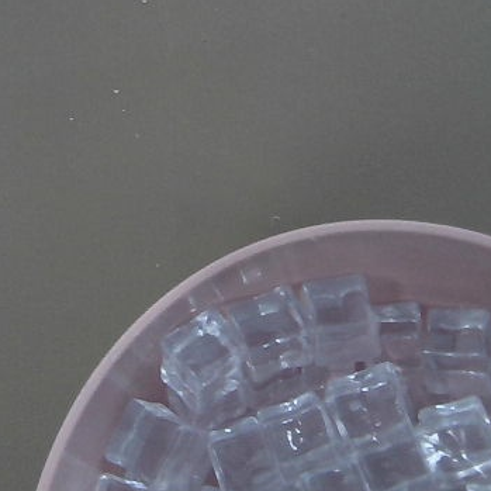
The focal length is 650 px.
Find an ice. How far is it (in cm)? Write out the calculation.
Position in the image: (159, 452)
Endpoints: (117, 429), (209, 471)
Apparent size = √((209 − 117)² + (471 − 429)²) = 101 px
Real size ≈ 3.4 cm
Distance from the camera = focal length × real size ÷ apparent size = 650 × 3.4 ÷ 101 = 21.9 cm
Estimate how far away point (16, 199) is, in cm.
30.3
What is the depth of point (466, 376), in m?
0.207
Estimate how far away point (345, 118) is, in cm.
29.9
